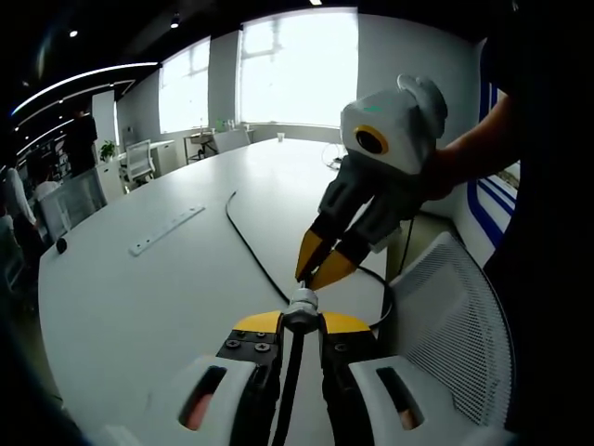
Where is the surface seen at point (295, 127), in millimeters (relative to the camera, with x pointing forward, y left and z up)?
(2419, 61, 1305)

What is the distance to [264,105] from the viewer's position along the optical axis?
8.110 ft

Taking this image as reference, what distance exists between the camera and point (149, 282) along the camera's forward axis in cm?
31.8

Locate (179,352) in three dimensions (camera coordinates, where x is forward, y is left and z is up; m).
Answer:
(0.214, 0.187, -0.198)

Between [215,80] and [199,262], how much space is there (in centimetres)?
351.2

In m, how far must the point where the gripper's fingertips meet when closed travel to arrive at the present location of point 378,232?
0.09

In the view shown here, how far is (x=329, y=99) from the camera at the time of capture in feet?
6.93

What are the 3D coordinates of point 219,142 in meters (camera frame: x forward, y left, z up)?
(1.459, 0.681, 0.694)

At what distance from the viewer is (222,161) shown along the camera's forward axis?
3.791 feet

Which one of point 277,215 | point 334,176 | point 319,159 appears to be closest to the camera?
point 277,215

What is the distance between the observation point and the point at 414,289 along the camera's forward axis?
28.4 centimetres

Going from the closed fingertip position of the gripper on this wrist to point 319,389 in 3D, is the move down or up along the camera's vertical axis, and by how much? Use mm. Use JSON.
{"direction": "down", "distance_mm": 161}

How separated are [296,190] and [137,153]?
3.19 metres

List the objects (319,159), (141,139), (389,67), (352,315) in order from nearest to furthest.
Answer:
(352,315) < (319,159) < (389,67) < (141,139)

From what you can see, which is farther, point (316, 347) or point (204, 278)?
point (204, 278)

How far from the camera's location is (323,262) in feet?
0.55

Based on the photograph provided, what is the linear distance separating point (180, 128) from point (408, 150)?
4.64 meters

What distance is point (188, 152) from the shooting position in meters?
3.16

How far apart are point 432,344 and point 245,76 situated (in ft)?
11.25

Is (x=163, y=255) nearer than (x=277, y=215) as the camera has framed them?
Yes

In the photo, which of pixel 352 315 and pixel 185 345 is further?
pixel 352 315

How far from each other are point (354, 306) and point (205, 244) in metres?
0.37

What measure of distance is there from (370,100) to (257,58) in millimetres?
3211

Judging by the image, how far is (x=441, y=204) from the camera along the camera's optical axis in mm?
2153

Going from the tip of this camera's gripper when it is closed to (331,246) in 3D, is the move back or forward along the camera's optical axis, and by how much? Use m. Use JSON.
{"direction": "forward", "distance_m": 0.065}

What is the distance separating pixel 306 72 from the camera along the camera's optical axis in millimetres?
2021

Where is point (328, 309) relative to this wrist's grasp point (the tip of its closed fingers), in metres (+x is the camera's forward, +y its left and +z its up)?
(0.196, -0.044, -0.087)
